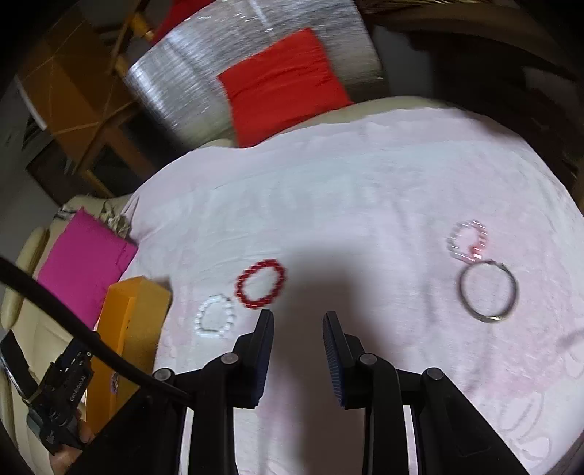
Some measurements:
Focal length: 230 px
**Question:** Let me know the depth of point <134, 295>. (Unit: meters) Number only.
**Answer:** 0.387

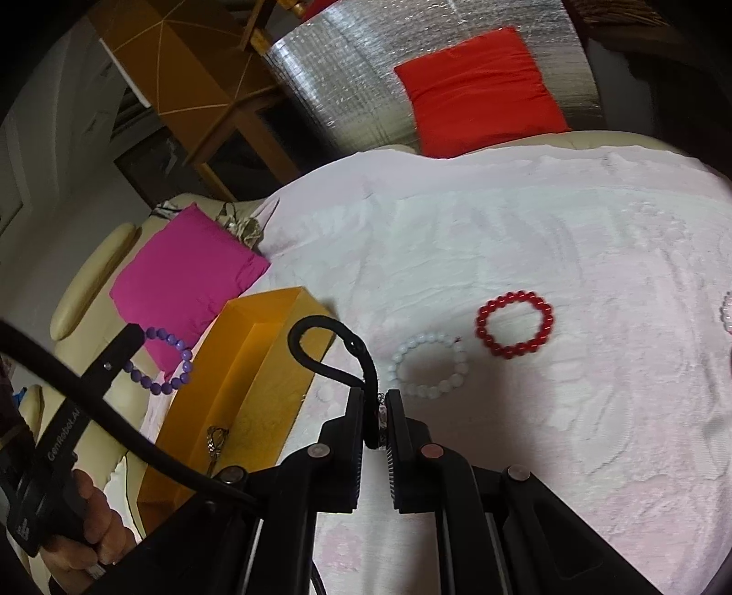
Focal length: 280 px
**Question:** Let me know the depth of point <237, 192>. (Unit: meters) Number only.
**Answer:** 0.995

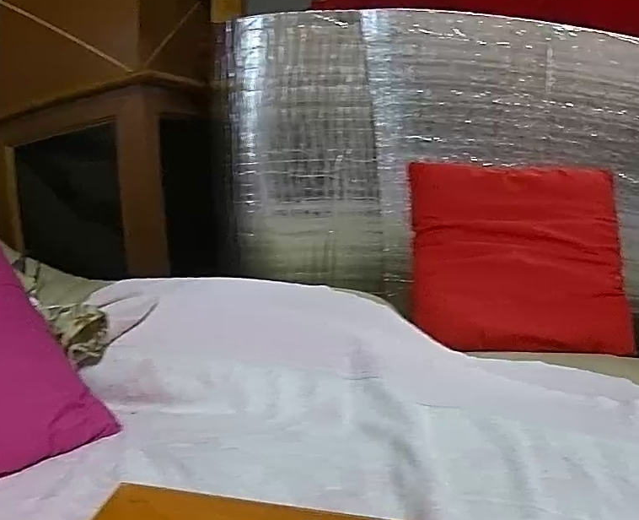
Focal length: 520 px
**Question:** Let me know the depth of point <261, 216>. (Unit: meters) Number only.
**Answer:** 1.114

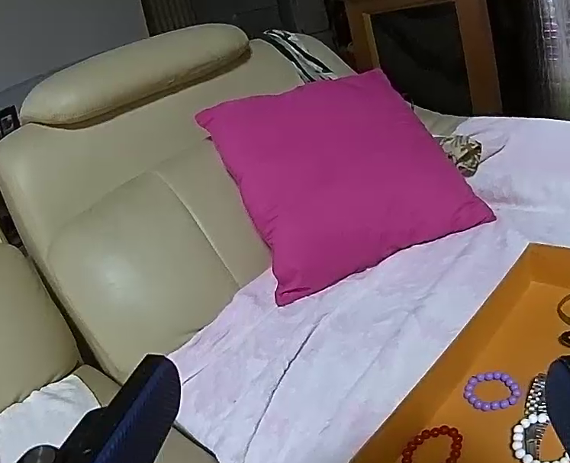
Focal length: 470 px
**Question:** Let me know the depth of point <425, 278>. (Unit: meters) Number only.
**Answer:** 0.650

